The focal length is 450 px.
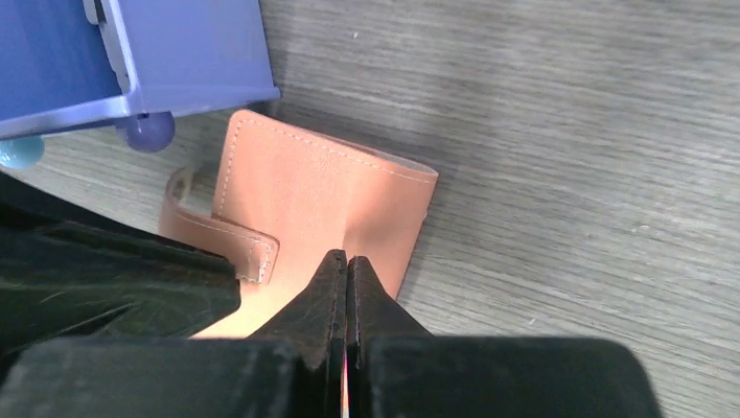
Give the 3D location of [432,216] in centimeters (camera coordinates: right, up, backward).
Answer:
(2.3, -0.3, -16.7)

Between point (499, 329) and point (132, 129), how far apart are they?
148mm

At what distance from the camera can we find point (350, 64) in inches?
6.37

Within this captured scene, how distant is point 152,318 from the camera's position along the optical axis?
0.13 m

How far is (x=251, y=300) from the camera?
166 mm

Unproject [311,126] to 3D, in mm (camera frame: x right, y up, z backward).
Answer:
(-22, 32, -174)

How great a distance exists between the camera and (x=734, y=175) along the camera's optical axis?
13.1 cm

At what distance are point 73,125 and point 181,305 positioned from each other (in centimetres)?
5.9

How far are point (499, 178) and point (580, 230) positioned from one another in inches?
1.23

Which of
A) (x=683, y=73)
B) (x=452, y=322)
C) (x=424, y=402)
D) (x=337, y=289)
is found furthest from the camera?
(x=452, y=322)

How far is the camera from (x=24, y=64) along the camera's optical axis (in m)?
0.15

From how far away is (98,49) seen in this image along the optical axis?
6.99 inches

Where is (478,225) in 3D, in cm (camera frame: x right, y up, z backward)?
(3.8, -0.6, -16.1)

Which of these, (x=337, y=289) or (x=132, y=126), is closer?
(x=337, y=289)

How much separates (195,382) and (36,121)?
12.1cm

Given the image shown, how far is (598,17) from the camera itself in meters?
0.13

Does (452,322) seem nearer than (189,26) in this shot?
No

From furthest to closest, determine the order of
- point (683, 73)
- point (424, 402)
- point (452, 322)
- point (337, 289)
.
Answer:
point (452, 322) → point (683, 73) → point (337, 289) → point (424, 402)

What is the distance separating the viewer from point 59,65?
0.16 m

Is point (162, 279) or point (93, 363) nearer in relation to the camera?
point (93, 363)

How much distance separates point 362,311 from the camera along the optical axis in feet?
0.30

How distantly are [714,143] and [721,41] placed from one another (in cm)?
2.8

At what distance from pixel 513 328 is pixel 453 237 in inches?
1.59
